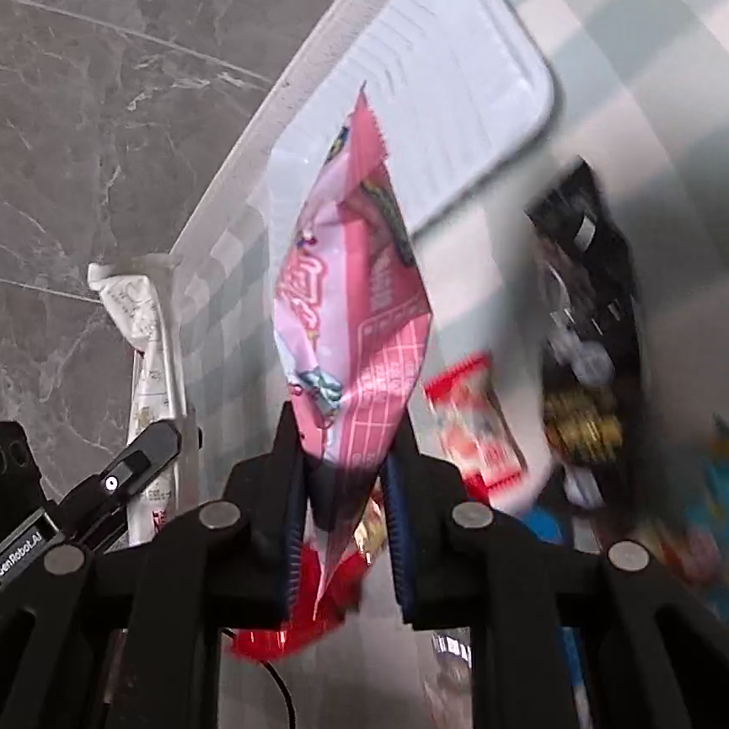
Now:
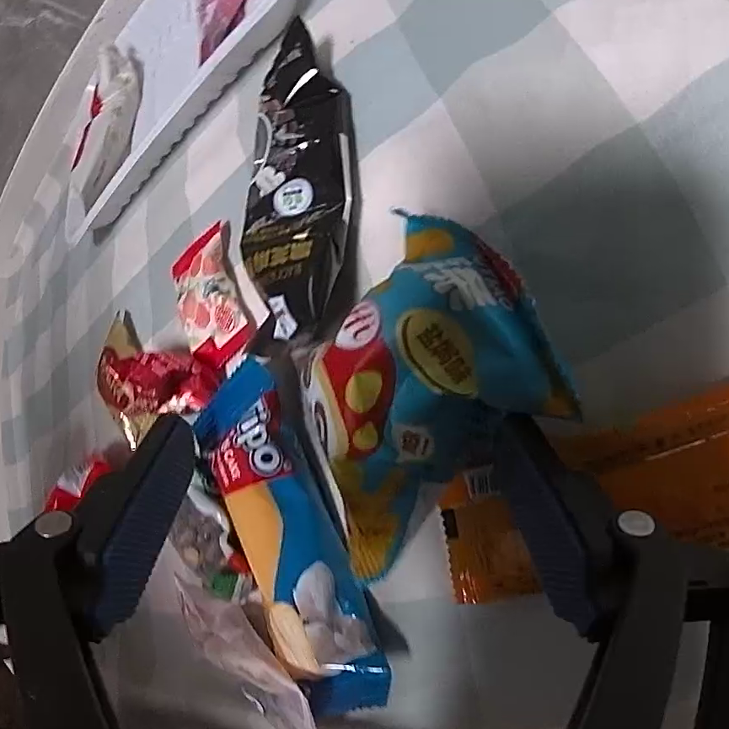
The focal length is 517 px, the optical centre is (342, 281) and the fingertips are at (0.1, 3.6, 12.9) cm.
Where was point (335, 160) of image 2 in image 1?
[631, 328]
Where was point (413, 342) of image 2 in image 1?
out of view
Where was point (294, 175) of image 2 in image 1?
[591, 341]
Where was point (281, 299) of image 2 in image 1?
[590, 476]
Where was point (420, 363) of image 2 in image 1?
out of view
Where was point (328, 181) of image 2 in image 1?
[627, 353]
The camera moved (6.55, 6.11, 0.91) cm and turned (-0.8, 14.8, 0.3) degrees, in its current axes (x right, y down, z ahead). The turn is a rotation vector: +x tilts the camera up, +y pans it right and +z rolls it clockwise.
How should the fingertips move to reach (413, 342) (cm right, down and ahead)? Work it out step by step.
Match in image 1: out of view, so can't triangulate
Depth ≈ 11.1 cm
Right of the camera = (x - centre x) · depth / focal length = (413 - 342) · 11.1 / 517 = 1.5 cm
Down from the camera = (y - centre y) · depth / focal length = (342 - 281) · 11.1 / 517 = 1.3 cm
From the fingertips = (right, down, depth) - fingertips = (1.5, 1.3, 11.1) - (0.1, 3.6, 12.9) = (1.4, -2.3, -1.8) cm
If I closed now, would that point be between the fingertips? no
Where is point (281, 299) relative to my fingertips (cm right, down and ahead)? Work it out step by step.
Match in image 1: (590, 476)
Lens distortion: too large to triangulate
Depth ≈ 16.9 cm
Right of the camera = (x - centre x) · depth / focal length = (281 - 342) · 16.9 / 517 = -2.0 cm
Down from the camera = (y - centre y) · depth / focal length = (299 - 281) · 16.9 / 517 = 0.6 cm
From the fingertips = (right, down, depth) - fingertips = (-2.0, 0.6, 16.9) - (0.1, 3.6, 12.9) = (-2.1, -3.0, 4.0) cm
If I closed now, would that point be between the fingertips? no
